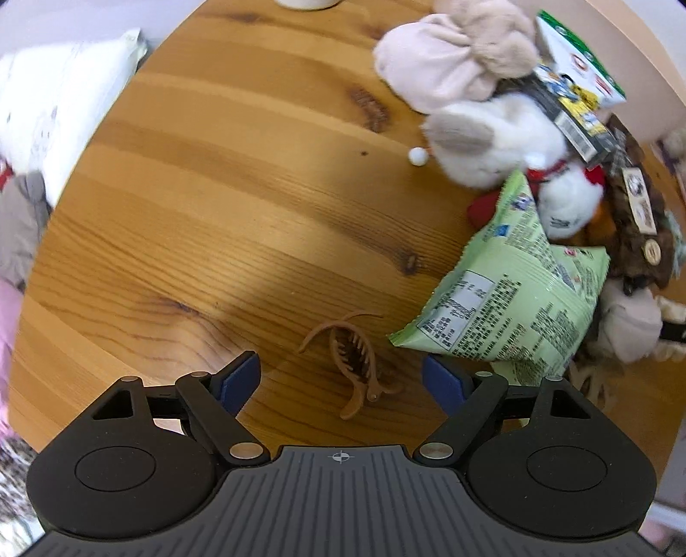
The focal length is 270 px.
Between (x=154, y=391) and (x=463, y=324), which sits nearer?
(x=154, y=391)

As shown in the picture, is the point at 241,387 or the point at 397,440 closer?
the point at 241,387

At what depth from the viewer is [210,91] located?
0.157m

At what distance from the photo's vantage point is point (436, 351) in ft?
0.385

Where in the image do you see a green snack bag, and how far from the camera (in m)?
[506,296], 0.109 m

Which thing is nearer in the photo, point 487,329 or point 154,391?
point 154,391

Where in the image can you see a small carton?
[580,59]

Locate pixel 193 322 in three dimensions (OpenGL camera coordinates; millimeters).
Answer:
(-87, -25, -137)

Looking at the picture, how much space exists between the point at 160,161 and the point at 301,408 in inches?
7.68

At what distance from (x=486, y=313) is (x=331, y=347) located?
8.7cm

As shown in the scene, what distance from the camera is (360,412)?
14.9 centimetres

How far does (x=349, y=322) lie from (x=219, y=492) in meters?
0.121

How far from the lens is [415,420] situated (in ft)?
0.506

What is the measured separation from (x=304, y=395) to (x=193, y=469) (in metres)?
0.107

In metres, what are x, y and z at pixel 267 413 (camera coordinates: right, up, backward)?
(-0.045, -0.081, -0.141)

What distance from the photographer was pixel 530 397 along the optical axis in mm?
74

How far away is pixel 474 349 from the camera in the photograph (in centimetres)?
11.2

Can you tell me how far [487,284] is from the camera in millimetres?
113

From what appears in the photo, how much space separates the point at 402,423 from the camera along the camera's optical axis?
0.153m

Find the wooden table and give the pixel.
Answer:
(213, 193)
